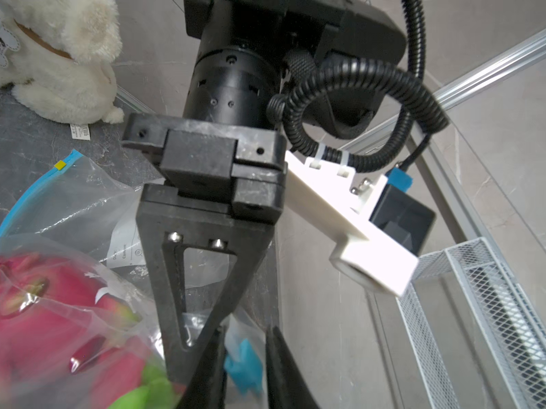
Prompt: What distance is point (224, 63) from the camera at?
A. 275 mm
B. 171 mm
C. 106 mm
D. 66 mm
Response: C

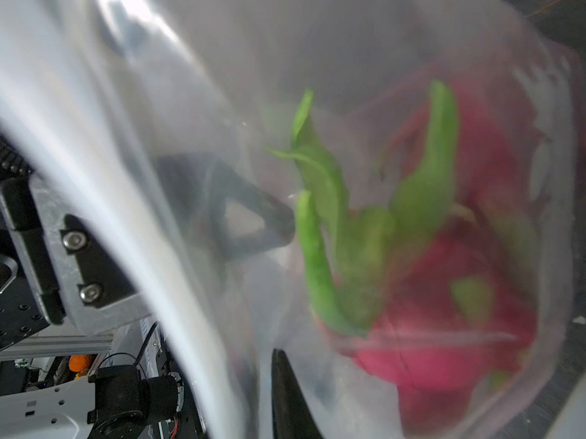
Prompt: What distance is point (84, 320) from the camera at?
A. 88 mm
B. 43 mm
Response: A

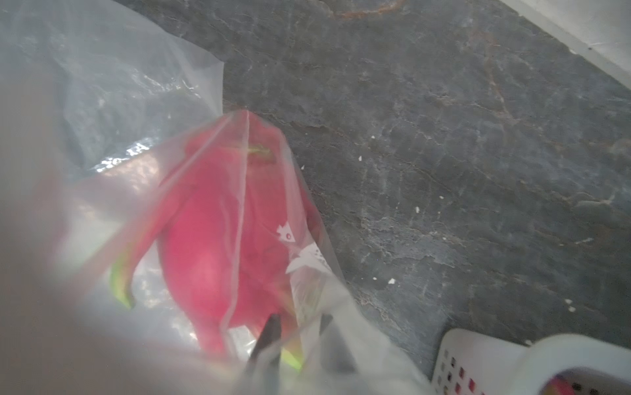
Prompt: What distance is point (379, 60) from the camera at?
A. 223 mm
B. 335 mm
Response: A

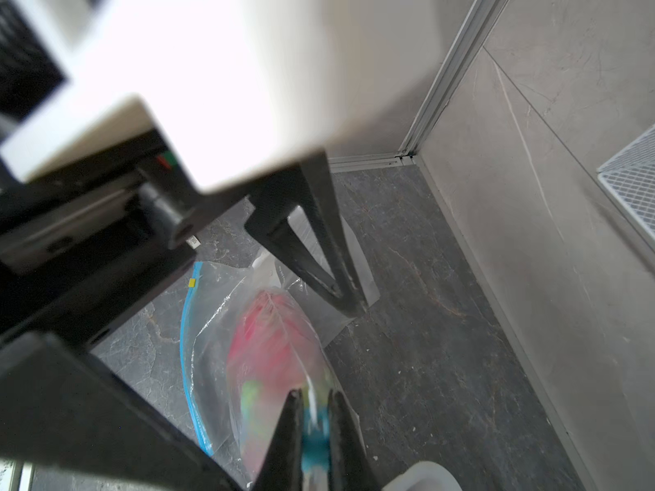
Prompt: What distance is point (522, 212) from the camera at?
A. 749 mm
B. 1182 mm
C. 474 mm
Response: C

